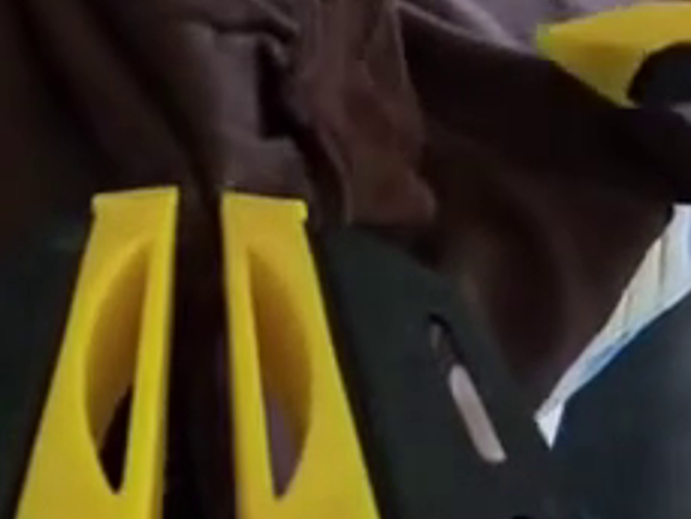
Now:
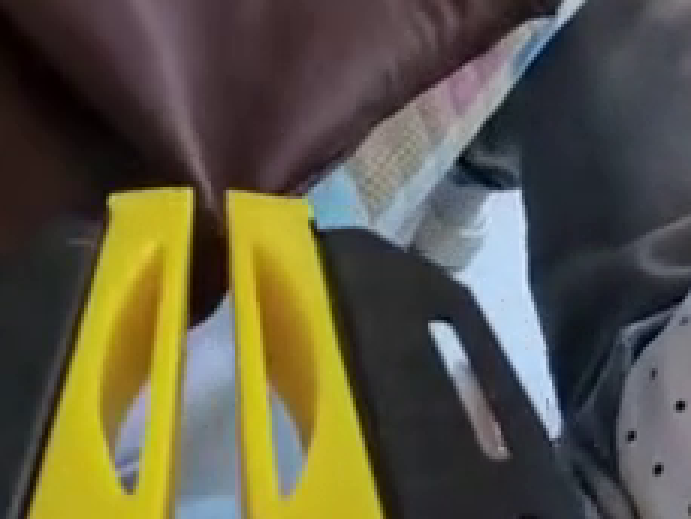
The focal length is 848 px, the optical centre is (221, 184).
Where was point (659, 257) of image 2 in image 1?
out of view
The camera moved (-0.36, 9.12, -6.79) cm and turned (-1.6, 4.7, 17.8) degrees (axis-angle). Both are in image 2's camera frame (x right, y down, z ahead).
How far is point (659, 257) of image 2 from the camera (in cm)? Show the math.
In image 1: out of view, so can't triangulate
Estimated depth ≈ 57.5 cm
